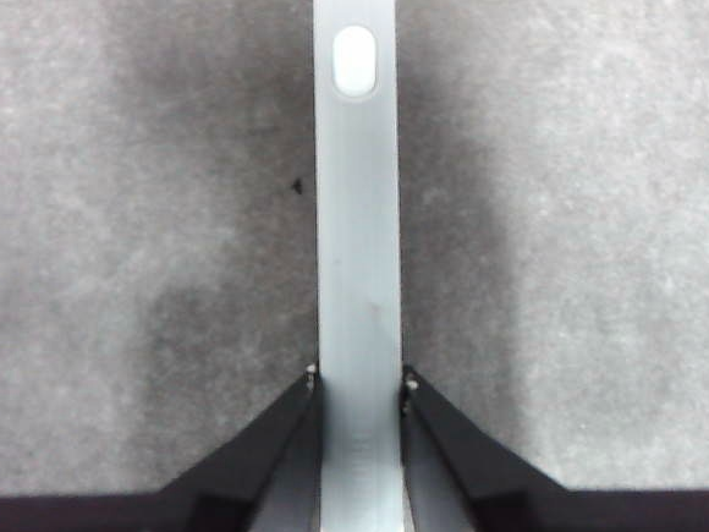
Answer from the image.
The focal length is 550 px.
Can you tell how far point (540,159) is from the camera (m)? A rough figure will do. 0.15 meters
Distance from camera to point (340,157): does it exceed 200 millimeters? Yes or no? no
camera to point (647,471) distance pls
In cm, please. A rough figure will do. 14 centimeters
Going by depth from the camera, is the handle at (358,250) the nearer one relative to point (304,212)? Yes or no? yes
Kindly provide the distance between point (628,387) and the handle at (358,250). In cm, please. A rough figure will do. 8 centimeters
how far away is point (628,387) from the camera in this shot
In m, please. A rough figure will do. 0.15 meters
